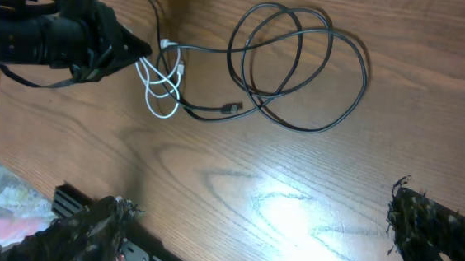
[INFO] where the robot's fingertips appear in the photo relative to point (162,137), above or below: Below.
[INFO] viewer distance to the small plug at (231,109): 42.2 cm.
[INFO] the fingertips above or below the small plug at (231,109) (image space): Below.
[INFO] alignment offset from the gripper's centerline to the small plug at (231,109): 3.1 cm to the left / 8.8 cm down.
